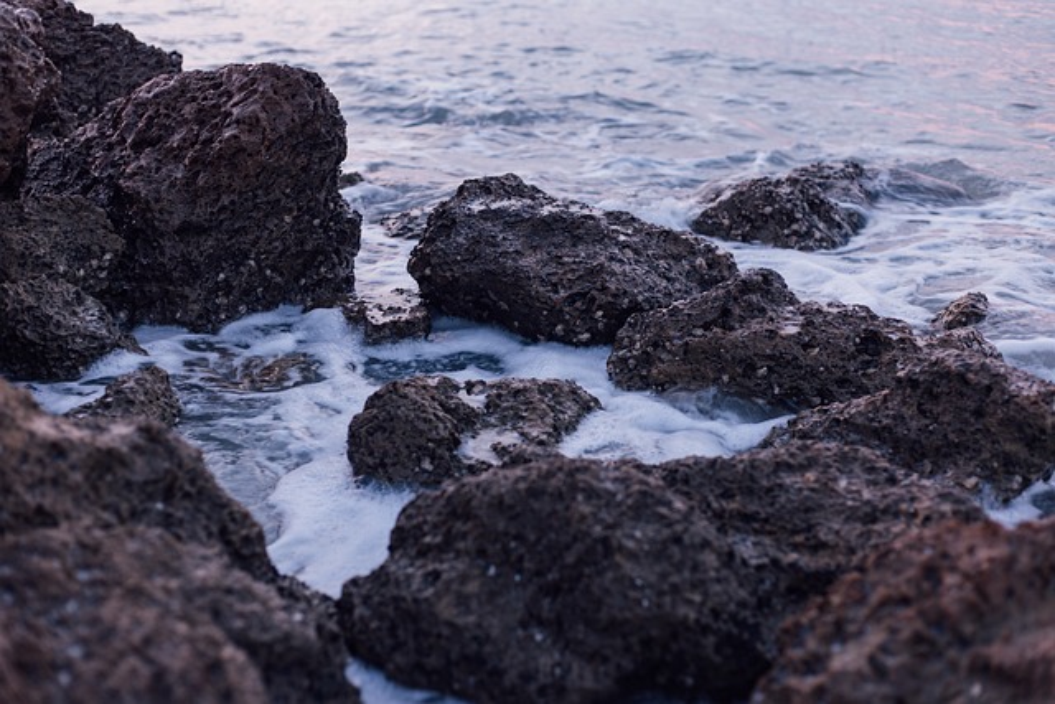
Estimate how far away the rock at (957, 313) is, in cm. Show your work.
Opposite edges: (934, 327), (988, 300)
Actual size: about 29.2 cm
Size in pixels = sqrt((988 - 934)^2 + (327 - 300)^2) = 60 px
Focal length: about 1140 px
Depth = focal length * actual size / size in pixels = 1140 * 29.2 / 60 = 554.8 cm
